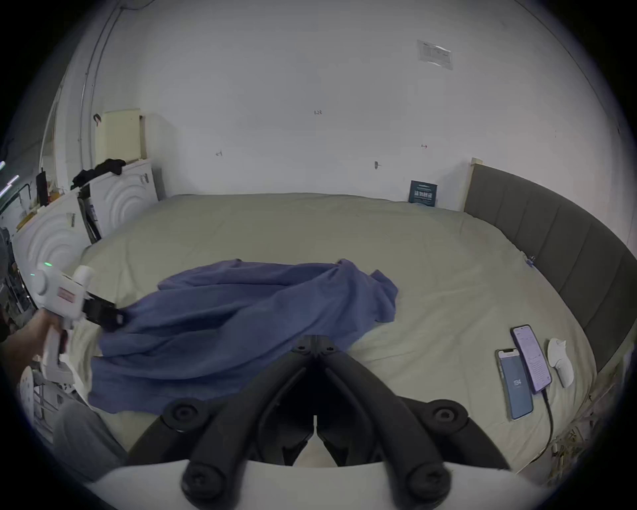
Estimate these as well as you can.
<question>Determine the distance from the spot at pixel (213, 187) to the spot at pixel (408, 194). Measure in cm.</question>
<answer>about 127.6cm</answer>
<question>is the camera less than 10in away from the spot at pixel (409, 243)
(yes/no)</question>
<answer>no</answer>
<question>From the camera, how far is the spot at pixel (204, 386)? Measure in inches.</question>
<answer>about 6.9in</answer>
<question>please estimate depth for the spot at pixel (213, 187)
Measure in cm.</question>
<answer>about 112.2cm</answer>
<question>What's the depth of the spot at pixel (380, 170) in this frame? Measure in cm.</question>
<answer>about 96.3cm</answer>
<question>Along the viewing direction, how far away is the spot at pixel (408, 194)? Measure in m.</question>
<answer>about 1.009m</answer>
